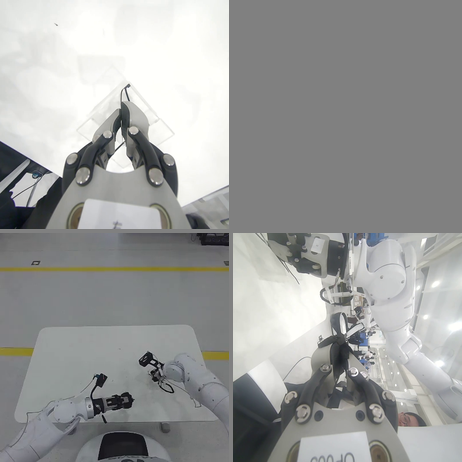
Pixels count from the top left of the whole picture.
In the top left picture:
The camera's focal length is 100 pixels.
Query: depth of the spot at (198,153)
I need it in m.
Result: 0.187 metres
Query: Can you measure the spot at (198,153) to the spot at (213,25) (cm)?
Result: 21.0 centimetres
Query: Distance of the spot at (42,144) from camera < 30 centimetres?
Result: yes
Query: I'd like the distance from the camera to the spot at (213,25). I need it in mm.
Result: 103 millimetres
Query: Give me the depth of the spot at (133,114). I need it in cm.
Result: 9.9 centimetres
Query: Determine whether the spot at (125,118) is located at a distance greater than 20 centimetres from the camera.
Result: no
